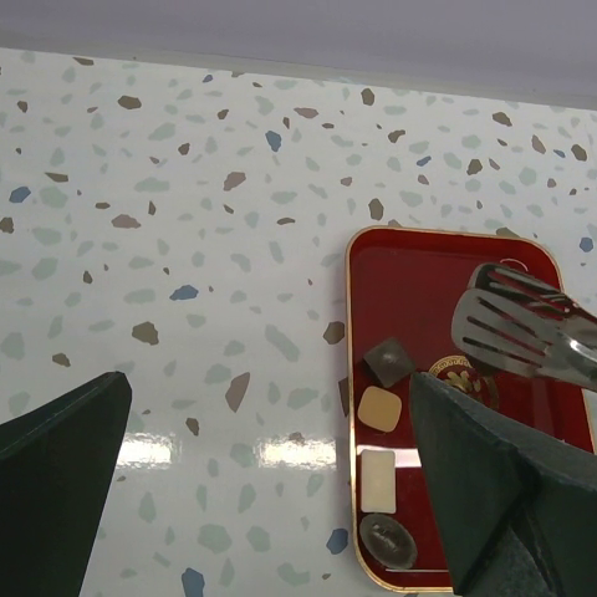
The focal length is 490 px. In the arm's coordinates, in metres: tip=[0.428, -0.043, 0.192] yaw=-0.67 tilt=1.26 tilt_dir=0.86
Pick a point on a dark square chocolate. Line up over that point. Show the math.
Dark square chocolate: pixel (389, 363)
Going straight down, the gripper lands at: (247, 453)
Error right in the image ≈ 0.092 m
Error up in the image ≈ 0.056 m
Image right, in the arm's axes = (cos(yaw), sin(yaw)) = (cos(-0.67), sin(-0.67)) = (0.784, -0.621)
Image up, in the arm's axes = (-sin(yaw), cos(yaw)) = (0.621, 0.784)
Move = error right * image right + error up * image up = 0.092 * (0.784, -0.621) + 0.056 * (0.621, 0.784) = (0.107, -0.013) m
New position = tip + move = (0.428, -0.043) + (0.107, -0.013) = (0.535, -0.056) m
Distance to move = sqrt(0.107^2 + (-0.013)^2) = 0.108 m
Lined up already (within 0.02 m)? 0.108 >= 0.02, so no
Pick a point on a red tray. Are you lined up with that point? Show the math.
Red tray: pixel (408, 276)
Going straight down, the gripper lands at: (247, 453)
Error right in the image ≈ 0.119 m
Error up in the image ≈ 0.131 m
Image right, in the arm's axes = (cos(yaw), sin(yaw)) = (cos(-0.67), sin(-0.67)) = (0.784, -0.621)
Image up, in the arm's axes = (-sin(yaw), cos(yaw)) = (0.621, 0.784)
Move = error right * image right + error up * image up = 0.119 * (0.784, -0.621) + 0.131 * (0.621, 0.784) = (0.175, 0.029) m
New position = tip + move = (0.428, -0.043) + (0.175, 0.029) = (0.603, -0.014) m
Distance to move = sqrt(0.175^2 + 0.029^2) = 0.177 m
Lined up (within 0.02 m)? 0.177 >= 0.02, so no
